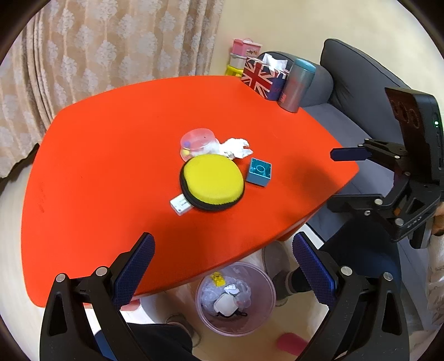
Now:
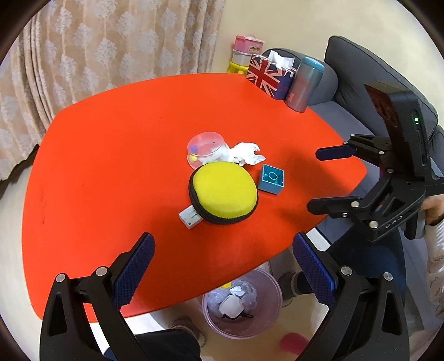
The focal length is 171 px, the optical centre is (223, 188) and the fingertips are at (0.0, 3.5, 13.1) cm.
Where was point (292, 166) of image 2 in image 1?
[280, 160]
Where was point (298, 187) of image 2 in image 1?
[286, 180]
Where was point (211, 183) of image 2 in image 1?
[200, 173]
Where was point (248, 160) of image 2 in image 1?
[237, 154]
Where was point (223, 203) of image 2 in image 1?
[211, 191]
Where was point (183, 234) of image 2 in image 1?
[174, 221]
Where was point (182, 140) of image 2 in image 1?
[177, 137]
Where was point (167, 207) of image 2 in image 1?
[160, 197]
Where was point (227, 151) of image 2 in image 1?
[218, 145]
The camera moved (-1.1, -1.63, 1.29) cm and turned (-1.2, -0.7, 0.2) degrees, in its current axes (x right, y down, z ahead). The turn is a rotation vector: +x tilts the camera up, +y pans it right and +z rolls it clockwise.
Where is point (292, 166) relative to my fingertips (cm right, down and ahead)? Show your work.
In image 1: (280, 160)
Lens distortion: small
Without the rotation = (280, 160) rotated by (1.2, 0.7, -0.2) degrees = (282, 156)
Parallax in x = 282 − 292 = -10 px
Pixels from centre = 282 − 223 = 59 px
Depth = (focal length × move right − pixels from centre × move ahead) / parallax = (171 × (-1.1) − 59 × 1.29) / (-10) = (-188.1 − 76.11) / (-10) = -264.21 / (-10) = 26.4 cm
Right of the camera ≈ 11.3 cm
Down from the camera ≈ -3.6 cm
Offset = (right, down, depth) − fingertips = (11.3, -3.6, 26.4) − (0.0, 3.5, 13.1) = (11.3, -7.1, 13.3) cm
Between the fingers? no
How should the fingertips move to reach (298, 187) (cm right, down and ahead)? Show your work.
In image 1: (286, 180)
Lens distortion: small
Without the rotation = (286, 180) rotated by (1.2, 0.7, -0.2) degrees = (288, 176)
Parallax in y = 176 − 187 = -11 px
Pixels from centre = 176 − 188 = -12 px
Depth = (focal length × move down − pixels from centre × move ahead) / parallax = (171 × (-1.63) − (-12) × 1.29) / (-11) = (-278.73 − (-15.48)) / (-11) = -263.25 / (-11) = 23.9 cm
Right of the camera ≈ 11.3 cm
Down from the camera ≈ -0.1 cm
Offset = (right, down, depth) − fingertips = (11.3, -0.1, 23.9) − (0.0, 3.5, 13.1) = (11.3, -3.6, 10.8) cm
Between the fingers? no
